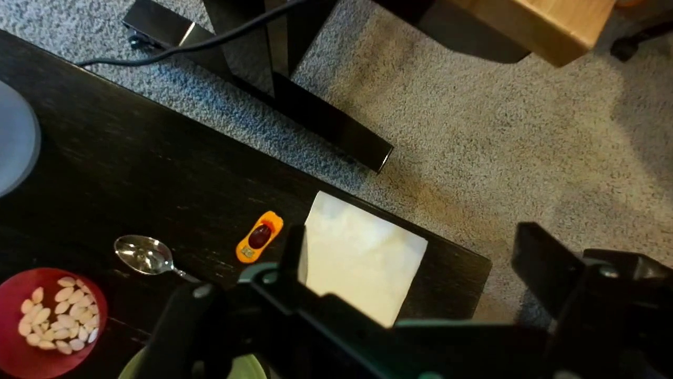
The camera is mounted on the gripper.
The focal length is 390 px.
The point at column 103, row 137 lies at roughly 49.2cm from the camera.
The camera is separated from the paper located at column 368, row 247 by 52.0cm.
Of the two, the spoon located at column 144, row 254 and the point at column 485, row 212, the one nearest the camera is the spoon located at column 144, row 254.
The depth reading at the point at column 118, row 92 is 49.8cm.
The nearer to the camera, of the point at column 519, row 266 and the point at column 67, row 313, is the point at column 519, row 266.
